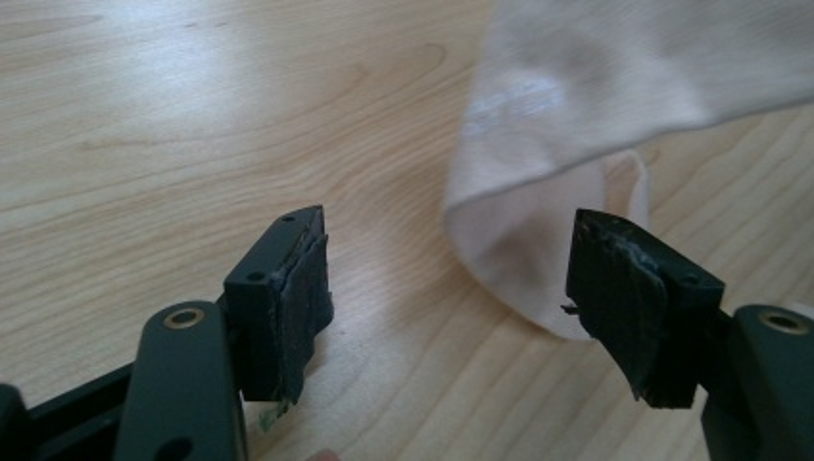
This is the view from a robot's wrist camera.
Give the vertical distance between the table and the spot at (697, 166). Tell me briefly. Measured up from the table, the spot at (697, 166) is at 0.0 inches.
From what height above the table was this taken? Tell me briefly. The camera is 4.1 inches above the table.
